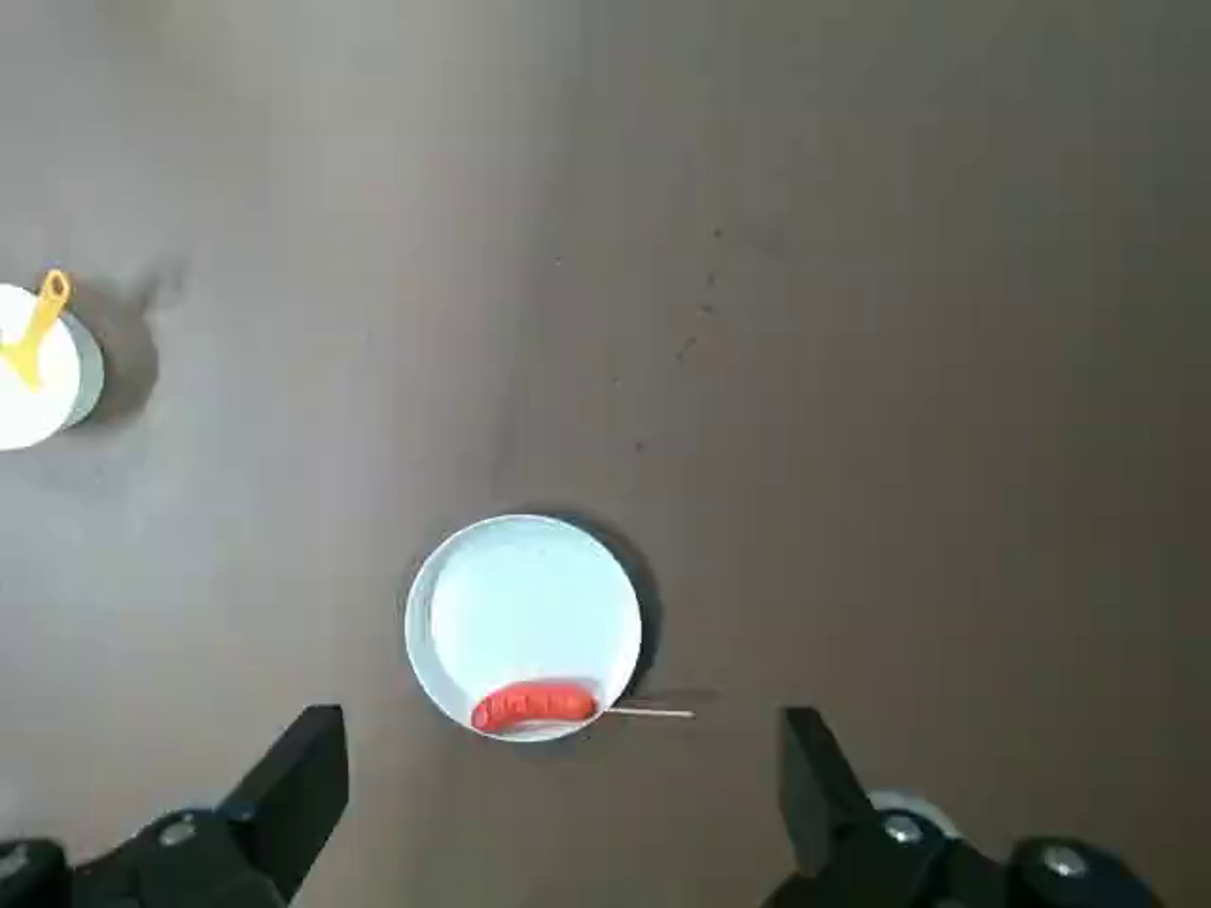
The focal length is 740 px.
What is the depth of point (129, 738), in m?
0.60
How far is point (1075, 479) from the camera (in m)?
0.57
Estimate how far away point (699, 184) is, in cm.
55.0
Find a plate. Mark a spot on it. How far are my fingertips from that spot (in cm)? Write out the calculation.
Where the fingertips would meet: pixel (567, 713), depth ≈ 15.6 cm
Plate: pixel (525, 602), depth ≈ 58.2 cm
Forward = object depth - fingertip depth = 58.2 - 15.6 = 42.6 cm
Right of the fingertips ≈ -5.7 cm
Down from the fingertips ≈ 6.1 cm
Total distance = sqrt(forward^2 + right^2 + down^2) = sqrt(42.6^2 + (-5.7)^2 + 6.1^2) = 43.4 cm
